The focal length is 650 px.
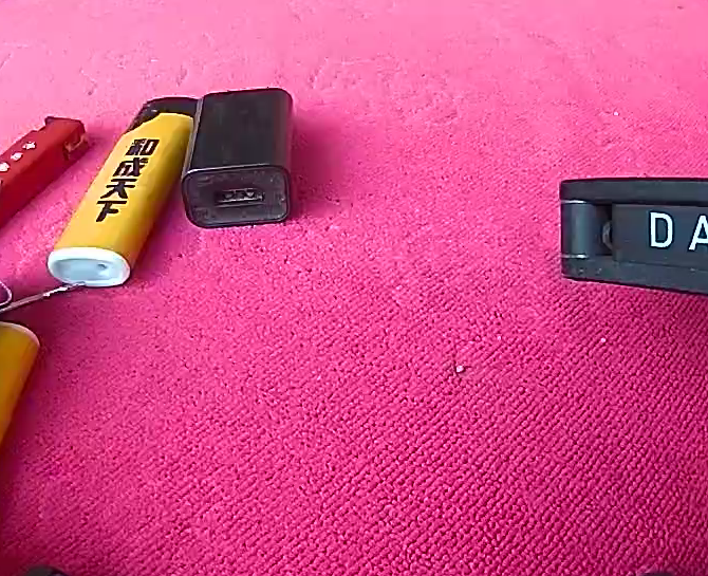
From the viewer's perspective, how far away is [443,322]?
0.150 m

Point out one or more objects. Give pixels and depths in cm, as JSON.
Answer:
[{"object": "pink tablecloth", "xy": [412, 398], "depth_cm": 13.5}, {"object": "yellow lighter", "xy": [124, 192], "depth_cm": 16.6}, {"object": "black charger plug", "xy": [240, 158], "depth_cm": 16.5}]

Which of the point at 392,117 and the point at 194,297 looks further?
the point at 392,117

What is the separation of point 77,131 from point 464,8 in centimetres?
19.2

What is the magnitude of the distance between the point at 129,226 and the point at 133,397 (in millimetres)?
48

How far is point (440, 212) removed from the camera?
0.179 meters

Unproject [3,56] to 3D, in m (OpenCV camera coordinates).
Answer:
(-0.170, -0.122, 0.276)

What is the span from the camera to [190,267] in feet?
0.534

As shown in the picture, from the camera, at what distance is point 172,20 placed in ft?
0.944

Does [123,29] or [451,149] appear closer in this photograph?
[451,149]

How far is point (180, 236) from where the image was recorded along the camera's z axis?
172 millimetres

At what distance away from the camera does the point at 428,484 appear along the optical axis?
12.0 centimetres

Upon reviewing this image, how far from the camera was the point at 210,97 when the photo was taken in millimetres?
187

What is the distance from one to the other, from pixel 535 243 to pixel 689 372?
2.11 inches

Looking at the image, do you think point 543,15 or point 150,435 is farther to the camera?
point 543,15

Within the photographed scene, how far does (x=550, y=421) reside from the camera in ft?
0.429

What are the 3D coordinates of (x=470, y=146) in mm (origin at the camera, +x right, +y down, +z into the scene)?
(37, -46, 204)

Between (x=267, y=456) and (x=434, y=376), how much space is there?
0.040 m
